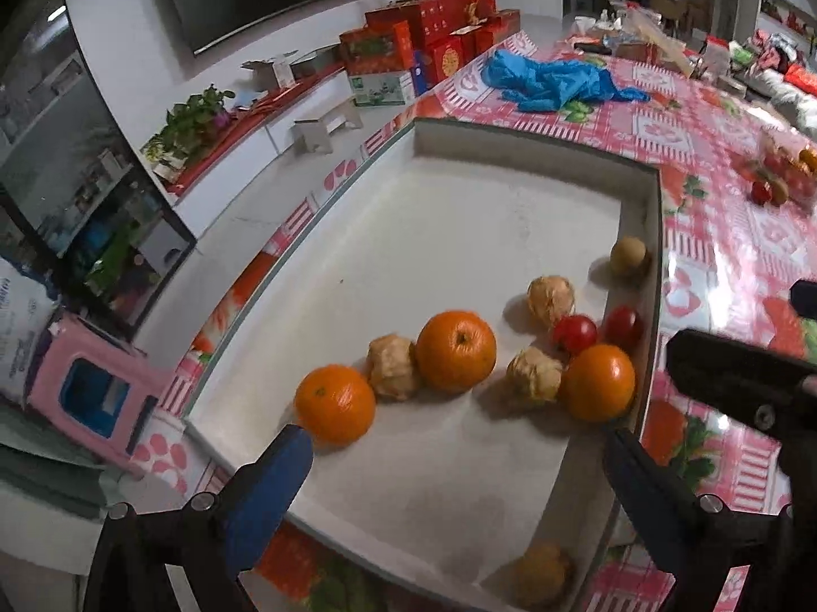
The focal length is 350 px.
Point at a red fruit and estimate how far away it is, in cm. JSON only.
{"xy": [575, 333], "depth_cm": 16.1}
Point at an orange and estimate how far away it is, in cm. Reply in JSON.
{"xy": [333, 399], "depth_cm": 14.4}
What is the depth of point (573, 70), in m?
0.33
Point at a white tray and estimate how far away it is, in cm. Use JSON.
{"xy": [459, 213], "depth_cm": 24.0}
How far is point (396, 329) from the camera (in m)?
0.20
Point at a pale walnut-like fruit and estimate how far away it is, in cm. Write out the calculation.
Pixel: (393, 376)
Opposite edges: (385, 335), (399, 400)
Size in pixels = √((399 - 385)² + (400 - 335)²) = 66 px
Real size ≈ 3.2 cm
Distance from the camera = focal length × real size / size in pixels = 350 × 3.2 / 66 = 17.0 cm
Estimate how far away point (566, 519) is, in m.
0.14
